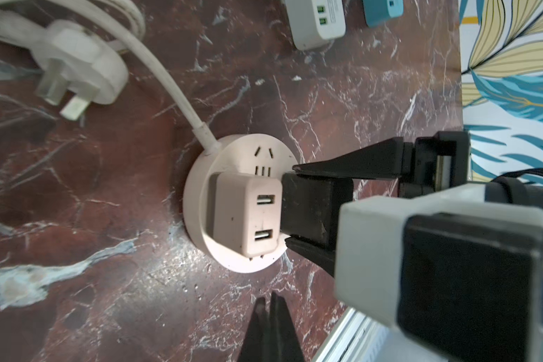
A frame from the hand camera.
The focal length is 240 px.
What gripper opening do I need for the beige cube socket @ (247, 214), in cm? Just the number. 4.0
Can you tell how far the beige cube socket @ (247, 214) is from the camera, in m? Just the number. 0.121
